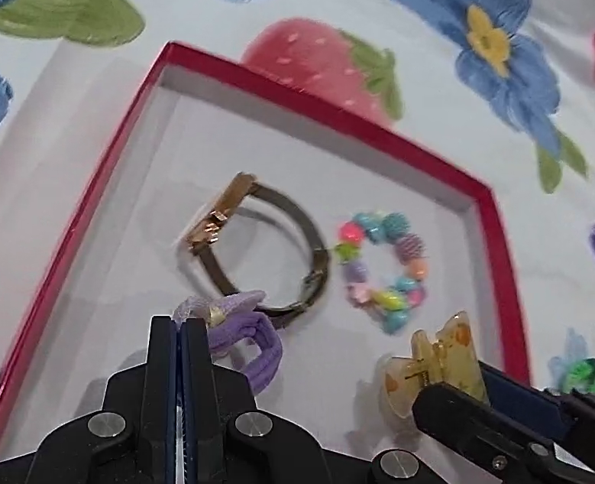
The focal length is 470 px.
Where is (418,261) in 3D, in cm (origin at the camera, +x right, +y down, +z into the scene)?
(6.3, 1.0, 23.8)

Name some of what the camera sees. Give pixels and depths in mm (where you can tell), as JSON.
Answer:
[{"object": "purple hair tie", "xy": [247, 340]}, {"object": "red-rimmed white box", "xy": [121, 138], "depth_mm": 167}, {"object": "green hair tie", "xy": [586, 375]}, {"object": "colourful bead bracelet", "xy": [384, 271]}, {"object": "gold watch", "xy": [258, 237], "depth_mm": 201}]

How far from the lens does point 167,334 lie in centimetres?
10.8

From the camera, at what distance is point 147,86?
193 mm

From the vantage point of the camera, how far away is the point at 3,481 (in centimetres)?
6.0

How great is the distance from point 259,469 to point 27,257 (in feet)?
0.384

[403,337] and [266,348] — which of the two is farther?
[403,337]

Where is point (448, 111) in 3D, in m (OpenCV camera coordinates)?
(0.118, -0.094, 0.334)

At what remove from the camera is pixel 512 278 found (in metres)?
0.239

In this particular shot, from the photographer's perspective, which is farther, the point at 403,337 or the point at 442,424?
the point at 403,337

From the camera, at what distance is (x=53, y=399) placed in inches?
4.84

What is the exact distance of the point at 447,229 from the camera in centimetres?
27.5

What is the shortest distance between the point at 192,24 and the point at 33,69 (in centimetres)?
11.4

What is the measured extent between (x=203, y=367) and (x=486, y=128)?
33.8cm

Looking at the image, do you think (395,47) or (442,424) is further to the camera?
(395,47)

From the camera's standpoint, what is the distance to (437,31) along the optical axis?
39.2 cm

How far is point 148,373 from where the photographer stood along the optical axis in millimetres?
92

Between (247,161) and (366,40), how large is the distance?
160 millimetres
